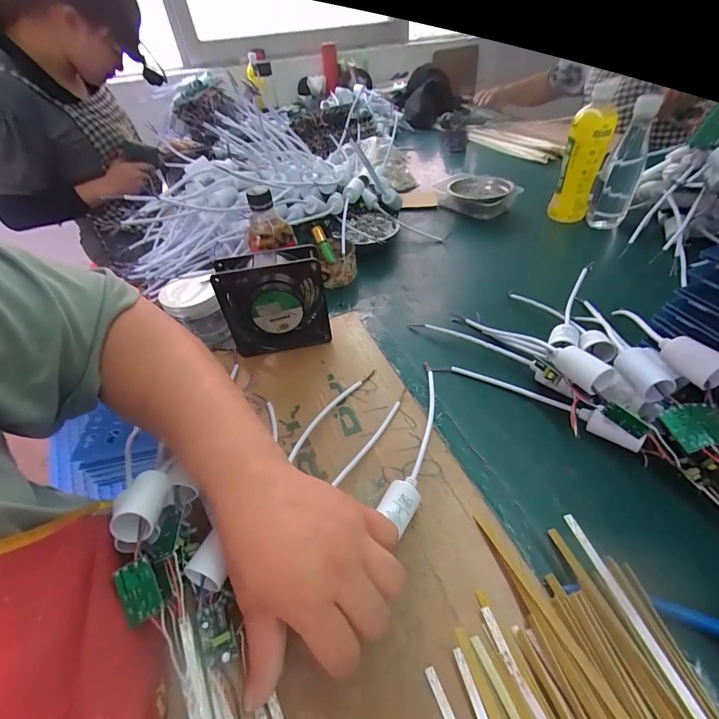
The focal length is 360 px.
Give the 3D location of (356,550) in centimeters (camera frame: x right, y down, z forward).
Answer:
(-0.2, 11.8, 22.2)

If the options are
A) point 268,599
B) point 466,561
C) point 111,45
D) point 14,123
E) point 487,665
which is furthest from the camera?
point 111,45

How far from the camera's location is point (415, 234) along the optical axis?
0.66 m

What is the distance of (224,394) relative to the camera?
281 mm

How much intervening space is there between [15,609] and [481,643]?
272 millimetres

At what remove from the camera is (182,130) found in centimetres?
120.9

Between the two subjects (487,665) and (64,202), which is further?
(64,202)

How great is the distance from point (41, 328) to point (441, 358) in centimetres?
39.0

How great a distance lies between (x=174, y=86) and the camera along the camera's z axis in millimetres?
1174

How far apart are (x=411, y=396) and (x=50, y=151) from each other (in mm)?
1036

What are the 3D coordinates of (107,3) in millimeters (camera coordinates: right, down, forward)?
(-563, -795, 804)

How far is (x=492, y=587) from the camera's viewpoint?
0.870 feet

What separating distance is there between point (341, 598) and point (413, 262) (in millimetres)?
523

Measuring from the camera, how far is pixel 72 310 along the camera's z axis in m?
0.27

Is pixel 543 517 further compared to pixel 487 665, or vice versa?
pixel 543 517

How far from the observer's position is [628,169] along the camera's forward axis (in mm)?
586

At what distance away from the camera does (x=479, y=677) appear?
226 millimetres

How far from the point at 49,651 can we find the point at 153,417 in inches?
5.99

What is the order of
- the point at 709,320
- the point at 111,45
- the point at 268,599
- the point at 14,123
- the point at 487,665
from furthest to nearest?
the point at 111,45 > the point at 14,123 > the point at 709,320 > the point at 487,665 > the point at 268,599

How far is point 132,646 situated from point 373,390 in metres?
0.28

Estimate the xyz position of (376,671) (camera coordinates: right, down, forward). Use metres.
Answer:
(0.011, 0.204, 0.236)

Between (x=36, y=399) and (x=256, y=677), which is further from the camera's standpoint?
(x=36, y=399)

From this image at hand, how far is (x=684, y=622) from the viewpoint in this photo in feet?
0.79
